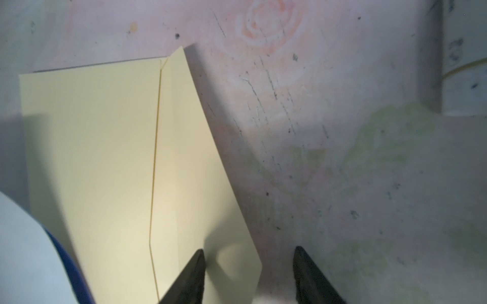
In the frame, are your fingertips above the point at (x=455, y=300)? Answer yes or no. Yes.
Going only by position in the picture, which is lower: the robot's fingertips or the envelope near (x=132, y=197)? The robot's fingertips.
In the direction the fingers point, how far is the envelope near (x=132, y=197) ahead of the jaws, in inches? Approximately 1.0 inches.
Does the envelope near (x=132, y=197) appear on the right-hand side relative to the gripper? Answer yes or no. No.
